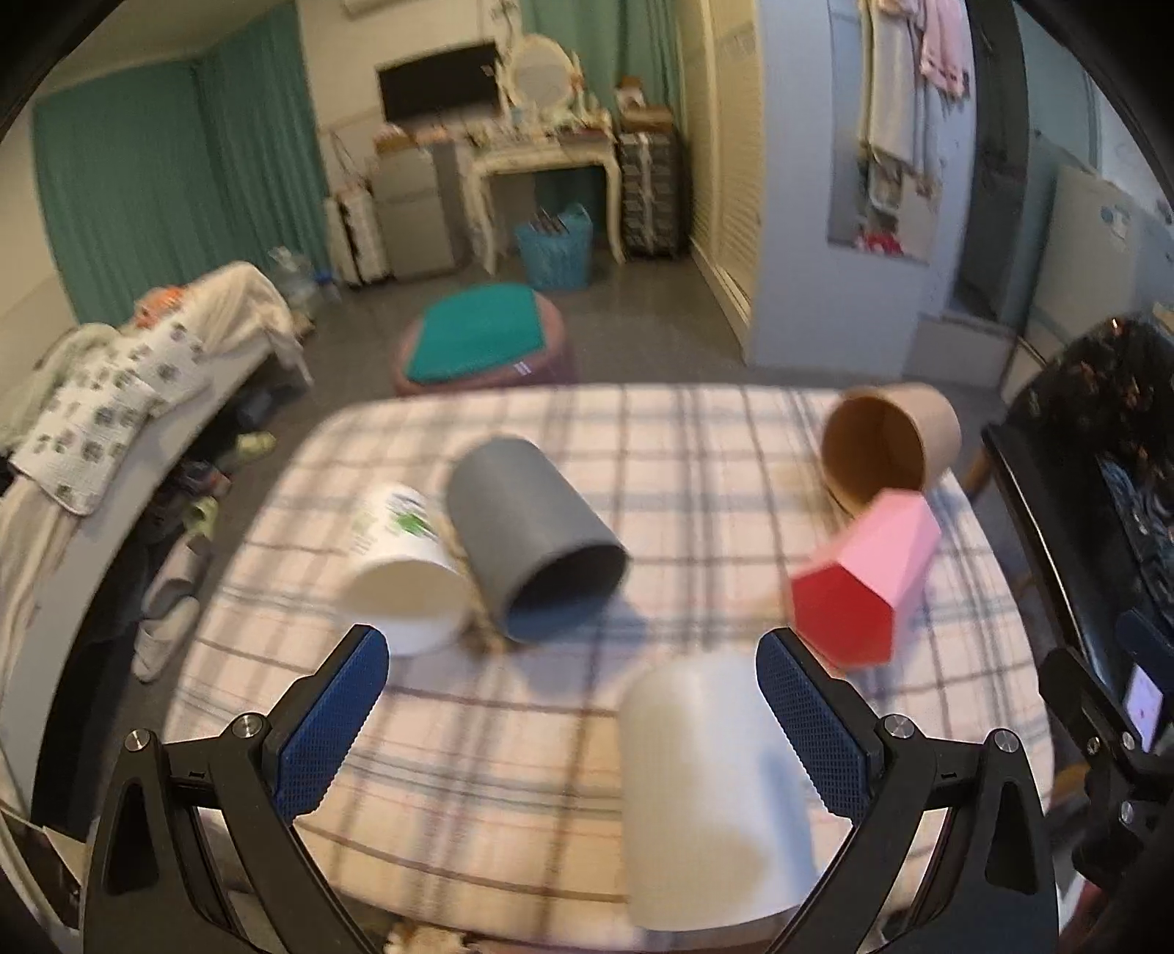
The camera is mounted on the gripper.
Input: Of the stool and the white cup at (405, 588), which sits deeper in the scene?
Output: stool
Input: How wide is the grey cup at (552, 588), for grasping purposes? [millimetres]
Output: 64
